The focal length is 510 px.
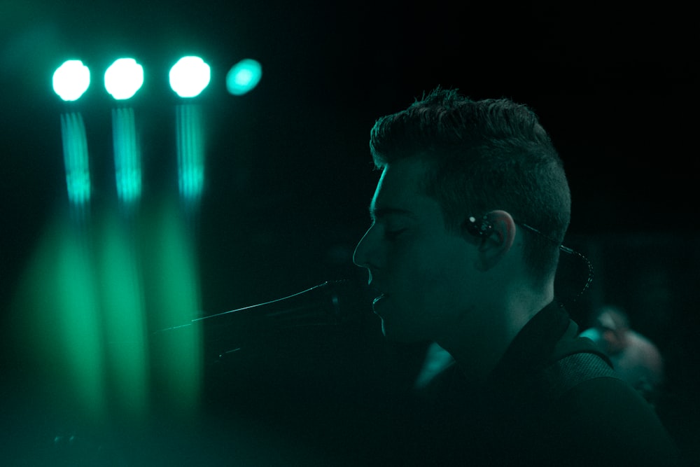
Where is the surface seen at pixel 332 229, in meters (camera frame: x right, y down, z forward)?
(-0.10, -0.02, 3.07)

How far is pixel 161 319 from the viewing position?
122 inches

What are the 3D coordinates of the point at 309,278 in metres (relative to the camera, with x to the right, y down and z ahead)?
(-0.25, 0.28, 3.15)

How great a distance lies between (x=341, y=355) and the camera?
286 centimetres

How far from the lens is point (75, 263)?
3.00 m

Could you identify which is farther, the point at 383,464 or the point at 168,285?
the point at 168,285

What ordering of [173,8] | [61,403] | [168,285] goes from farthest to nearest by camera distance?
1. [168,285]
2. [173,8]
3. [61,403]

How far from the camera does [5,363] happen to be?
110 centimetres

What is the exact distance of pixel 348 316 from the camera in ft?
3.40

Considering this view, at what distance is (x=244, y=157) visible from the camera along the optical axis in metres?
3.02

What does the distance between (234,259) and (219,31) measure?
1312mm

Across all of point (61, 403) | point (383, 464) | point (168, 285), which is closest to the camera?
point (61, 403)

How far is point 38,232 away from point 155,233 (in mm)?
649

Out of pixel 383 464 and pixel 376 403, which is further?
pixel 376 403

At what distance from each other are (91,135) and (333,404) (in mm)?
2040

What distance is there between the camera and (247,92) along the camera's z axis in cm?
284

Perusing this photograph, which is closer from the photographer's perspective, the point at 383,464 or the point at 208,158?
the point at 383,464

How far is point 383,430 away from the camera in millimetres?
2365

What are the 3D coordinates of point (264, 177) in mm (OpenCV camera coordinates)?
(-513, -335, 3064)

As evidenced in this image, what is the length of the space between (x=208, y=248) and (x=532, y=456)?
8.05ft

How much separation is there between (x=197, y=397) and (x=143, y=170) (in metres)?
1.55

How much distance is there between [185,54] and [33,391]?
226cm

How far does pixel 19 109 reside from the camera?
2.87 metres
